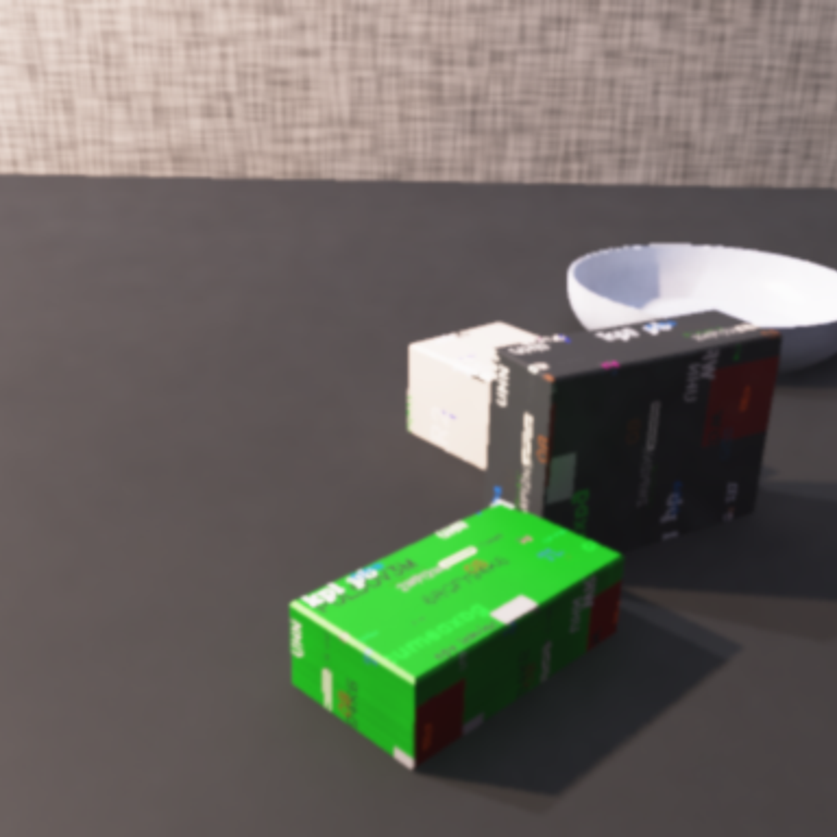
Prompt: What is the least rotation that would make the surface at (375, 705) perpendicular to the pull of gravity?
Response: 90 deg

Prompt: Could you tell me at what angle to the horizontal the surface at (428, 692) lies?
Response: 89 deg

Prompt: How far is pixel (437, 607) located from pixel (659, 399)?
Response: 96 mm

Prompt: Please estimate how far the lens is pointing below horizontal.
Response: 23 deg

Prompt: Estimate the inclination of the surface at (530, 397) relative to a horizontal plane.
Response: 90 deg

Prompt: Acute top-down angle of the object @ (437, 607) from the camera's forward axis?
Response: 45 deg

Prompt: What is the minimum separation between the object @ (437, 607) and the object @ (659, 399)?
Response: 5 mm

